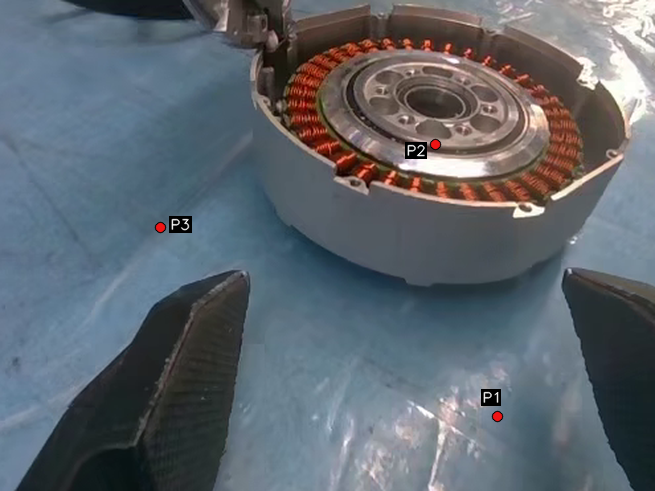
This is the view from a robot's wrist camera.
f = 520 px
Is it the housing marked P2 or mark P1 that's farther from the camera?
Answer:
housing marked P2
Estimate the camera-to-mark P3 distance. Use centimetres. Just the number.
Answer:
13.4
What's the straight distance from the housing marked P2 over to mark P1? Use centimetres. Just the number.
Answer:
6.2
